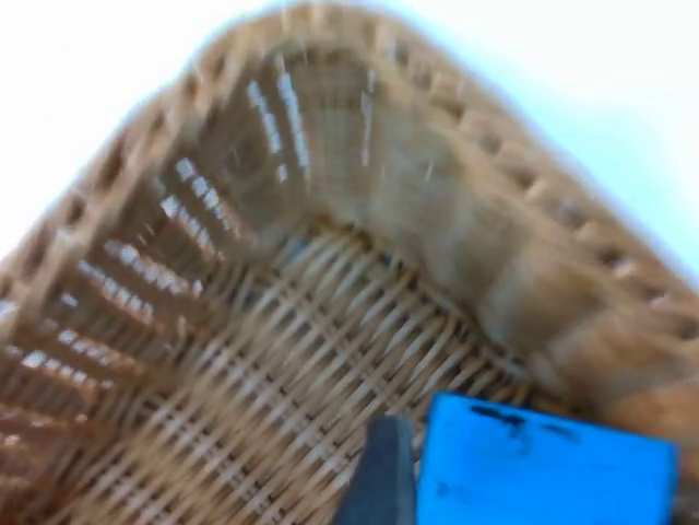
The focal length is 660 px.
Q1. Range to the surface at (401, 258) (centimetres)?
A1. It's roughly 20 centimetres from the lens.

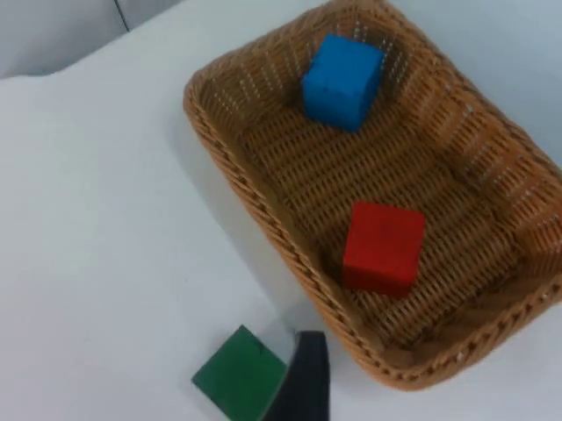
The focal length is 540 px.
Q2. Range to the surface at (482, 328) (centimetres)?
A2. It's roughly 34 centimetres from the lens.

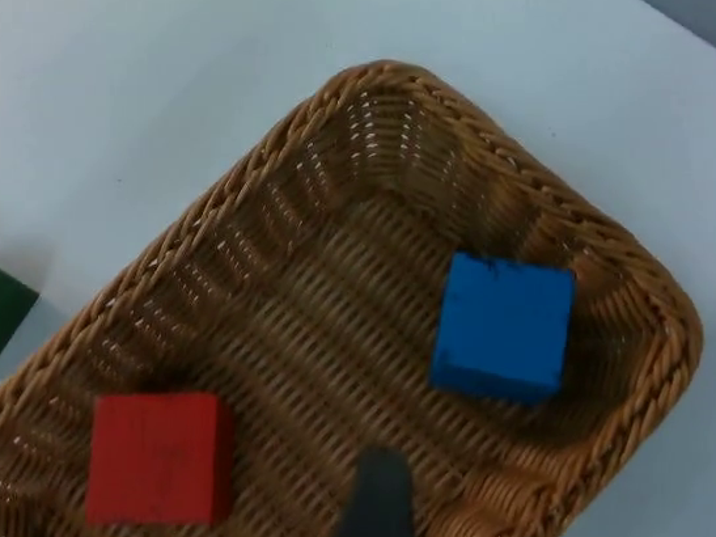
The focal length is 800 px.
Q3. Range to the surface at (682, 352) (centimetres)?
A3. It's roughly 32 centimetres from the lens.

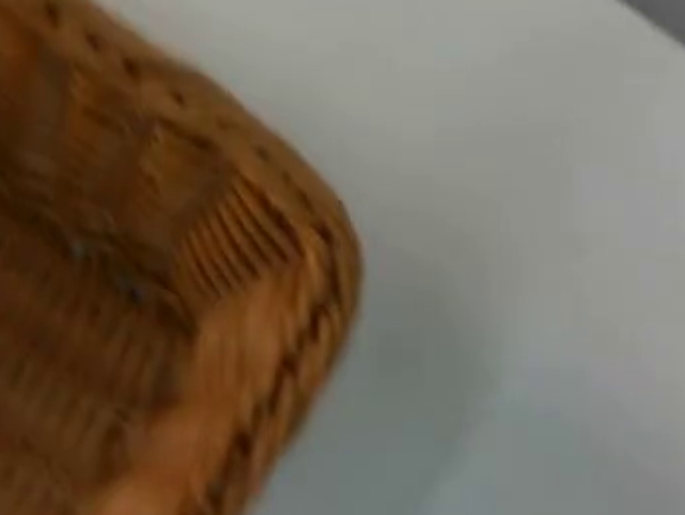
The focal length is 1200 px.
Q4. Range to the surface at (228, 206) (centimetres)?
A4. It's roughly 29 centimetres from the lens.

